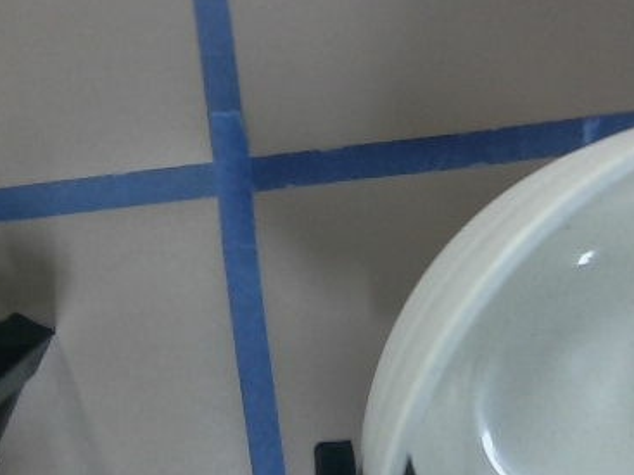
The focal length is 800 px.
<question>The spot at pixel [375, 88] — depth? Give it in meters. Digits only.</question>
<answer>0.222</answer>
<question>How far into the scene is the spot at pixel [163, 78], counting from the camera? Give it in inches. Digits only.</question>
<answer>8.7</answer>
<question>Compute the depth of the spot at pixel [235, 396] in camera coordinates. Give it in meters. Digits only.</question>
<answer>0.242</answer>
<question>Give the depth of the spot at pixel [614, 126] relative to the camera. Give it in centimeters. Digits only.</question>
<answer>22.2</answer>
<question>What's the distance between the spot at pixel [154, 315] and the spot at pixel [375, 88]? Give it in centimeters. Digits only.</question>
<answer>9.2</answer>
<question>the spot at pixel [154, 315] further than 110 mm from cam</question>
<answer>yes</answer>
